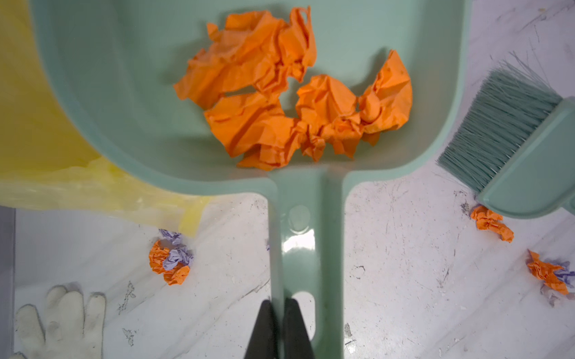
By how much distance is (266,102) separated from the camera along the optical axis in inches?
3.73

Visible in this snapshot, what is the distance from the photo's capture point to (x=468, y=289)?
1.251 feet

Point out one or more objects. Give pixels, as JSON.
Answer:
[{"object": "green plastic dustpan", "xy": [137, 71]}]

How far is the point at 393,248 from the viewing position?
388 millimetres

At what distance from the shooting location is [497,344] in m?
0.368

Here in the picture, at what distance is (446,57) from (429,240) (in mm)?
369

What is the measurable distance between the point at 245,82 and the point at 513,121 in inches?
10.88

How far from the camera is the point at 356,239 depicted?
38.8cm

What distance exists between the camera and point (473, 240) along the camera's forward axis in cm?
39.6

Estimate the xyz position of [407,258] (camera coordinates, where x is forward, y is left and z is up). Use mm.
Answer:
(386, -198, -123)

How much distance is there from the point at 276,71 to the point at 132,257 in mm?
403

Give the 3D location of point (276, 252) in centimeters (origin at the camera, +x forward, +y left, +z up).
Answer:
(8.0, 0.4, -2.4)

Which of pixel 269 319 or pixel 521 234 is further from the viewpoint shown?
pixel 521 234

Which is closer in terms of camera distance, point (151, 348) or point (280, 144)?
point (280, 144)

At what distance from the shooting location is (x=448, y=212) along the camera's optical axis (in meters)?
0.403

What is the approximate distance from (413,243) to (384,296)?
9.5cm

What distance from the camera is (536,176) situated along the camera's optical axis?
0.772 feet

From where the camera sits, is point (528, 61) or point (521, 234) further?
point (528, 61)
